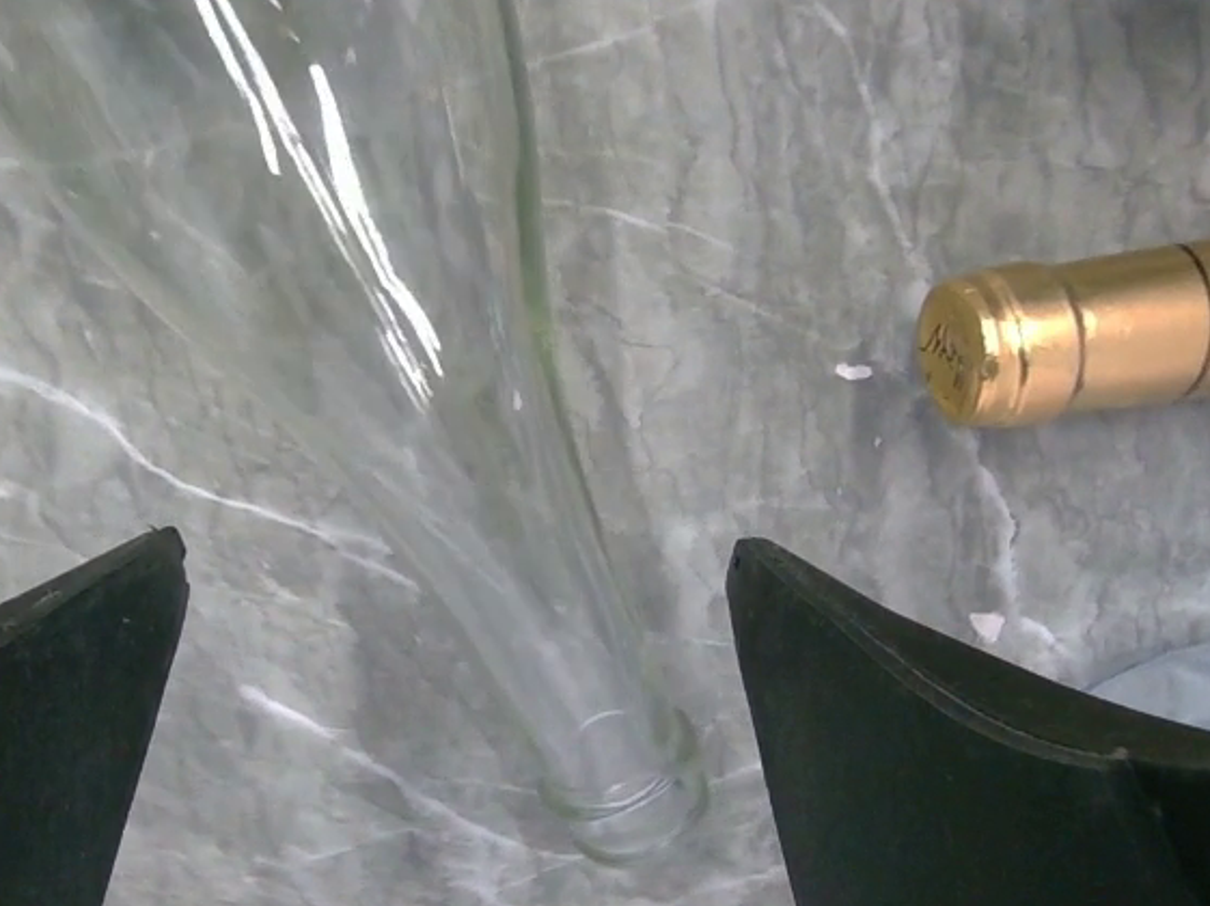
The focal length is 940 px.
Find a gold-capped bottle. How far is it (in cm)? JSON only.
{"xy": [1150, 322], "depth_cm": 15.5}
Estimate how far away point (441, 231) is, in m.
0.190
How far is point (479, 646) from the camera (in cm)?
21.8
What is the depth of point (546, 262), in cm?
19.4
